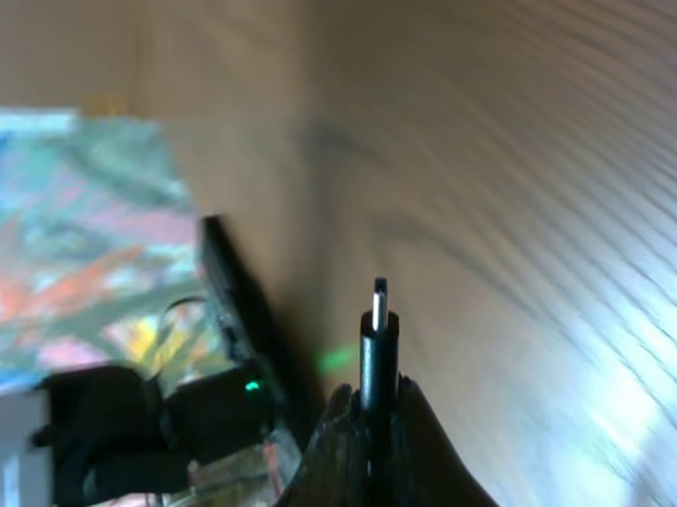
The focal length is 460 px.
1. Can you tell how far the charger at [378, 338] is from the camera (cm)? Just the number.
8.1
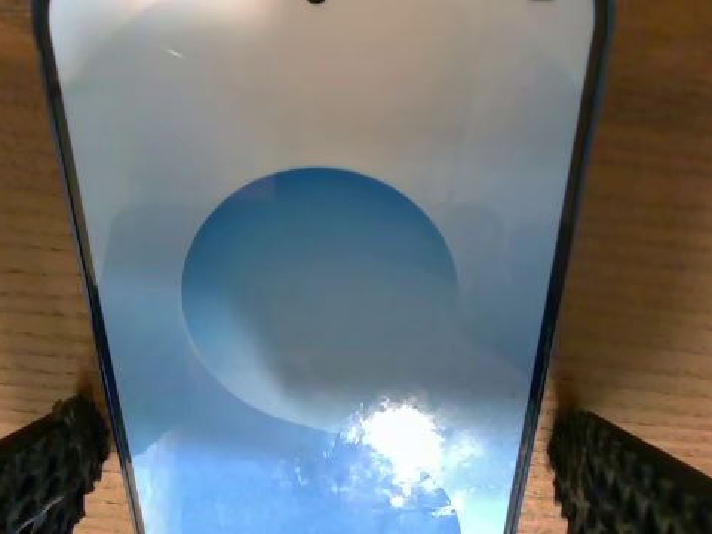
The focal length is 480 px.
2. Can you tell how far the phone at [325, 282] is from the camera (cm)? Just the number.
7.4
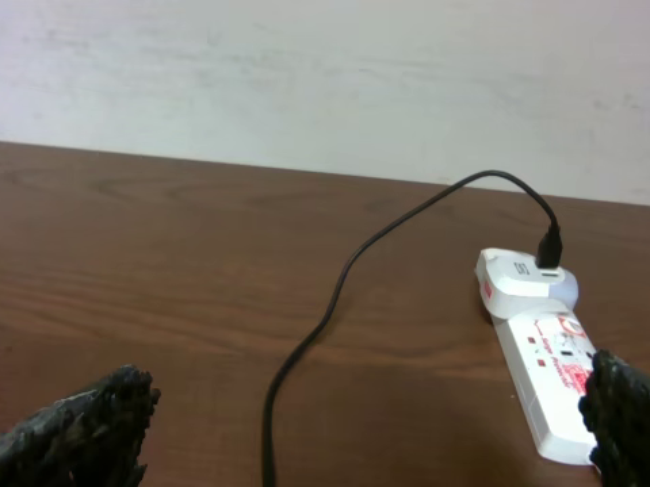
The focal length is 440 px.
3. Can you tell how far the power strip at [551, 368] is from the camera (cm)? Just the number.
28.8
